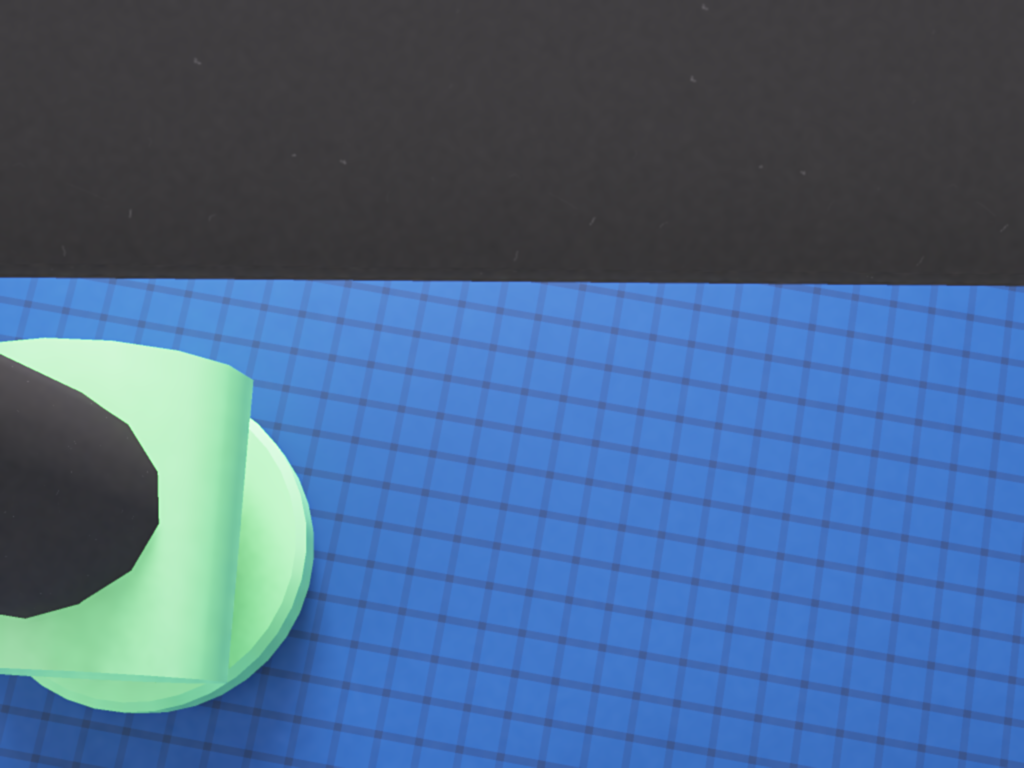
What depth would a depth sensor at the camera report for pixel column 166, row 667? In centimeters, please. Answer in a sentence.
Along the camera's viewing axis, pixel column 166, row 667 is 53.2 cm out.
how far between pixel column 497, row 532 and pixel column 142, row 586
In centimeters, please. Answer in a sentence.
The real-world distance between pixel column 497, row 532 and pixel column 142, row 586 is approximately 19.5 cm.
the depth at pixel column 116, row 498? In centimeters, please. Answer in a sentence.
Pixel column 116, row 498 lies at roughly 50.6 cm from the camera.
Give the depth of pixel column 181, row 422 relative to the camera. In centimeters, please. Answer in a sentence.
Pixel column 181, row 422 has a depth from the camera of 55.0 cm.
